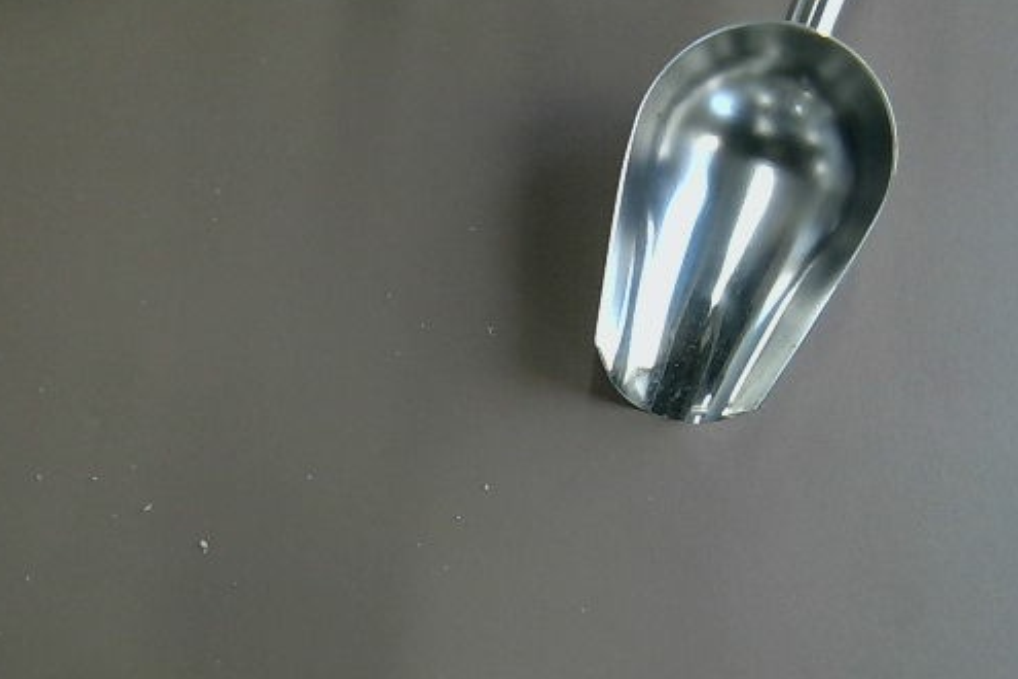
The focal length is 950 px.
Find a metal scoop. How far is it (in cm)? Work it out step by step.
Location: (764, 147)
Edges: (626, 161), (870, 222)
Size in pixels = √((870 − 626)² + (222 − 161)²) = 252 px
True size ≈ 9.4 cm
Distance from the camera = focal length × true size ÷ size in pixels = 950 × 9.4 ÷ 252 = 35.4 cm
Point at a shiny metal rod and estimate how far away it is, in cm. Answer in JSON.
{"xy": [817, 11], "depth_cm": 35.4}
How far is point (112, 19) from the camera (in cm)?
39.6
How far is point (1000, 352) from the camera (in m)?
0.38
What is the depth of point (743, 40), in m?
0.35
